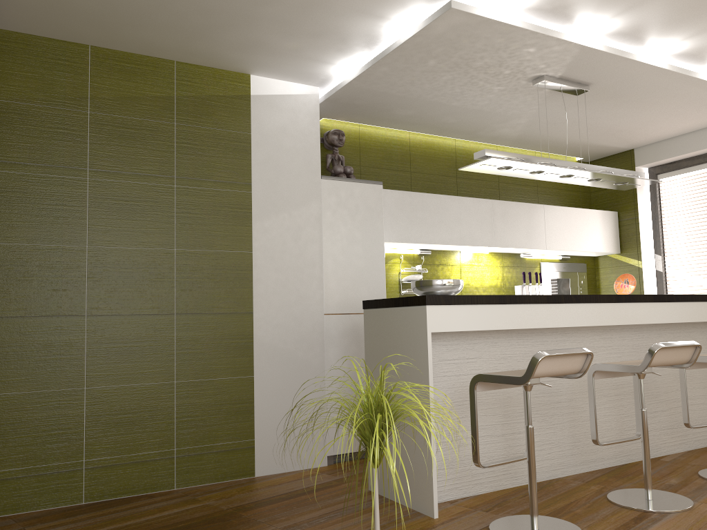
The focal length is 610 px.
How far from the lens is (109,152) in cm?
378

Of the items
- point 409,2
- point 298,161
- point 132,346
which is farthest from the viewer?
point 298,161

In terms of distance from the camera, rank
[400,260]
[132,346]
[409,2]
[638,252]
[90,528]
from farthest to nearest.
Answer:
[638,252] > [400,260] > [132,346] > [409,2] > [90,528]

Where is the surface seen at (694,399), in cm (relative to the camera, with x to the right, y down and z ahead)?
(254, 100, 457)

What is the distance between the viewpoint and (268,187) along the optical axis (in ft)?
14.1

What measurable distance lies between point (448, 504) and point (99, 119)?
3061 millimetres

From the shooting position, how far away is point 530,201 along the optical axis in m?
6.18

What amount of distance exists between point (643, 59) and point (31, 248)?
13.2ft

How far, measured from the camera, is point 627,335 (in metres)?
4.27

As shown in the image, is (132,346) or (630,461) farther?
(630,461)

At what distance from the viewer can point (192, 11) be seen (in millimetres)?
3414

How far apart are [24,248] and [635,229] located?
5.41 m

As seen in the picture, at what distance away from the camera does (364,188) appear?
4.67 meters

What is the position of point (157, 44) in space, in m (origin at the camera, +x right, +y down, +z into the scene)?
(-1.22, -1.37, 3.80)

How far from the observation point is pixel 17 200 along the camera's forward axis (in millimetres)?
3512

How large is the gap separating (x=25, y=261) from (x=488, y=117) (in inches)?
142

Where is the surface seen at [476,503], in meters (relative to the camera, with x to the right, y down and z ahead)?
(0.67, 1.30, 3.34)

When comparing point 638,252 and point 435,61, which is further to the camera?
point 638,252

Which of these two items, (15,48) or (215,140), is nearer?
(15,48)

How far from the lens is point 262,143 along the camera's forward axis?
169 inches

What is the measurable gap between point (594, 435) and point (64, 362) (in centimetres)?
303

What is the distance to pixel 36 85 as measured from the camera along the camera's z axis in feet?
11.9

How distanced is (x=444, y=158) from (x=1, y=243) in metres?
3.72
